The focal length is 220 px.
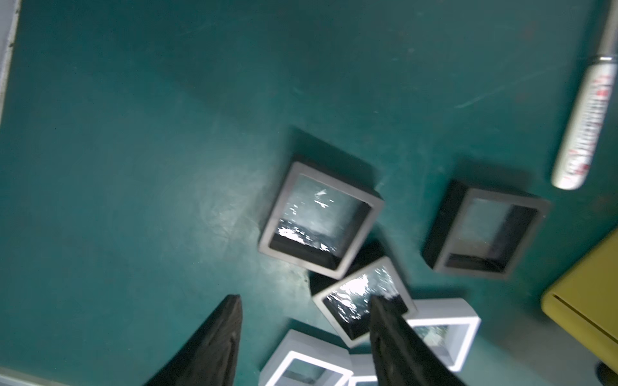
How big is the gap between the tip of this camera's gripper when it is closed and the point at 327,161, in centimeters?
9.1

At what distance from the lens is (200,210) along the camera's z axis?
0.529 ft

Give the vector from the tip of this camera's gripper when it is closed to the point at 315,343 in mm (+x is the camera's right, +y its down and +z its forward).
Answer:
(9, 89, 112)

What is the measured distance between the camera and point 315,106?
141 mm

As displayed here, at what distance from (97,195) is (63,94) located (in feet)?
0.204

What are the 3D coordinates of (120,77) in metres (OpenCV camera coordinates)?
(-0.112, -0.062, 0.130)

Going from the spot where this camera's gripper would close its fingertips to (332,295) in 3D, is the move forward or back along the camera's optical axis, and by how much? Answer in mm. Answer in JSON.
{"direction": "forward", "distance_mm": 85}

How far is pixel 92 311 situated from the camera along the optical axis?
0.188 m

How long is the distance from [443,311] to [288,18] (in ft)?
0.817

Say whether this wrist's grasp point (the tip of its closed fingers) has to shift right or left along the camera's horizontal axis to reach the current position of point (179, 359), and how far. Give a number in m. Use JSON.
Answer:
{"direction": "left", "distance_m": 0.035}

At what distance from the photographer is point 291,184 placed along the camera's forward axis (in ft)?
0.459

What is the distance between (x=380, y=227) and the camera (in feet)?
0.580

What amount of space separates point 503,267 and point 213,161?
0.798 ft

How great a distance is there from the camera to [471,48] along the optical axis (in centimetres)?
13.5

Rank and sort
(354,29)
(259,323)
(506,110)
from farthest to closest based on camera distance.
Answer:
(259,323), (506,110), (354,29)

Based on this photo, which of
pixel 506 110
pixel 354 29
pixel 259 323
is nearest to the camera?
pixel 354 29

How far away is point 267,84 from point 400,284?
0.174 metres

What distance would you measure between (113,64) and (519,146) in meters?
0.276

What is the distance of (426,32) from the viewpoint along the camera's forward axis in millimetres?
131

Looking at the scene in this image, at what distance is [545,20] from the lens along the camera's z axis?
0.132m

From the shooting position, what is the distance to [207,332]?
70 millimetres

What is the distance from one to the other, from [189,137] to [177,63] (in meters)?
0.041

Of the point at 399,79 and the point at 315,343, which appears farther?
the point at 315,343

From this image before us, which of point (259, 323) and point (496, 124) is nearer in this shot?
point (496, 124)

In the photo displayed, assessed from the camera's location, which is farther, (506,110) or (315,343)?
(315,343)

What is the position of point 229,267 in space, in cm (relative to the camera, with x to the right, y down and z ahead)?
(-6.4, 6.2, 18.0)

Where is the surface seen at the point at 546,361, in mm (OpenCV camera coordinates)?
(276, 187, 248)
